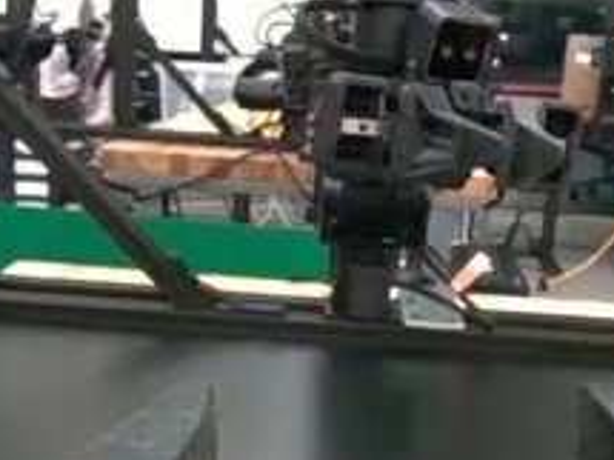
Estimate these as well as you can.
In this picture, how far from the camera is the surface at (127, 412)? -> 601 millimeters
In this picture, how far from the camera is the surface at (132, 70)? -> 2302 millimeters
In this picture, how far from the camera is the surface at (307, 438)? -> 578 millimeters
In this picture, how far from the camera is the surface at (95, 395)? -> 625 millimeters
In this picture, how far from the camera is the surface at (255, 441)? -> 569 millimeters
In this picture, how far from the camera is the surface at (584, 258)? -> 4135 millimeters
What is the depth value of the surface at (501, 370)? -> 725 millimeters
